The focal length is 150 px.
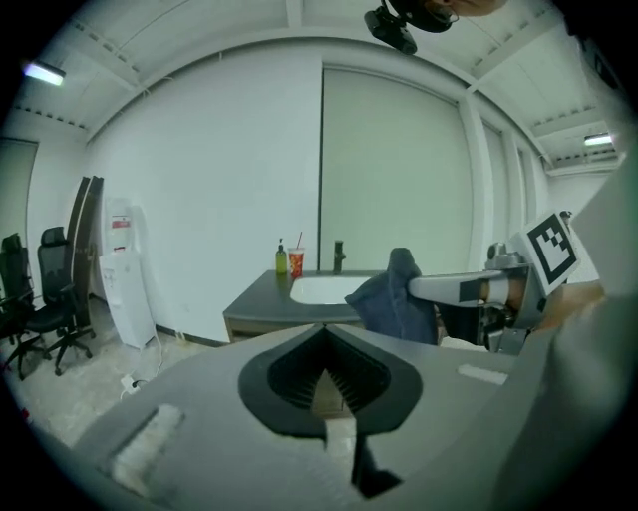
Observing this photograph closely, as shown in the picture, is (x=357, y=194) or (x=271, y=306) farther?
(x=357, y=194)

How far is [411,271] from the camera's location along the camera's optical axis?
155 millimetres

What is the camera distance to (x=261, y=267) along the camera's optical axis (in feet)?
3.008

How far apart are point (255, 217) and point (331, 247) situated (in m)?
0.527

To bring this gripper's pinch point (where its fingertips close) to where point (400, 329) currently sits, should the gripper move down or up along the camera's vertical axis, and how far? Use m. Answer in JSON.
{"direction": "down", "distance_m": 0.030}

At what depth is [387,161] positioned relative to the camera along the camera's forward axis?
3.113 feet

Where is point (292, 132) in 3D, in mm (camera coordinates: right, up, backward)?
(-173, 769, -796)

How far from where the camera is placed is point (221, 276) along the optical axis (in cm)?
90.6

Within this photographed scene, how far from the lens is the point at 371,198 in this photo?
0.982 m

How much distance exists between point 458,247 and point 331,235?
1.173 m

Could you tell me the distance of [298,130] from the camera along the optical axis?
796mm

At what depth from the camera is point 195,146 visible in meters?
0.752

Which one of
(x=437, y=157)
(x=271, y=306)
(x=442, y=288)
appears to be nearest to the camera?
(x=442, y=288)

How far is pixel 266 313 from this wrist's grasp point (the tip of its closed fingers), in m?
0.362

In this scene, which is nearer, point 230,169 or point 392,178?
point 230,169

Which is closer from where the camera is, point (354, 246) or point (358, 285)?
point (358, 285)

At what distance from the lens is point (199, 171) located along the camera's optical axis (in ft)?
2.586

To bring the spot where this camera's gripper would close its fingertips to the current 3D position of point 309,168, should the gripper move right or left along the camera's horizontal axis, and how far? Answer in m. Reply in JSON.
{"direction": "left", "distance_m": 0.070}

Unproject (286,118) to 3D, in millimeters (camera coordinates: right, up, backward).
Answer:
(-217, 882, -775)

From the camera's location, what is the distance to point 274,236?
0.893 meters

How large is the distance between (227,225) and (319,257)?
0.638 metres

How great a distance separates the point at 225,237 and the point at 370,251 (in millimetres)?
982

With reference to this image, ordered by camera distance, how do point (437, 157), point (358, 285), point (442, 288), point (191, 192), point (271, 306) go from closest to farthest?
point (442, 288) → point (271, 306) → point (358, 285) → point (191, 192) → point (437, 157)

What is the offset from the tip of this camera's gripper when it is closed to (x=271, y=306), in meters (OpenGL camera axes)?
(-0.161, -0.119, -0.338)

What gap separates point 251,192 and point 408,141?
1.239 metres

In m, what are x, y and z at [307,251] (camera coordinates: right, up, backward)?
(-0.076, 0.011, -0.922)

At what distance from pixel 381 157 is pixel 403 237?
24.19 inches
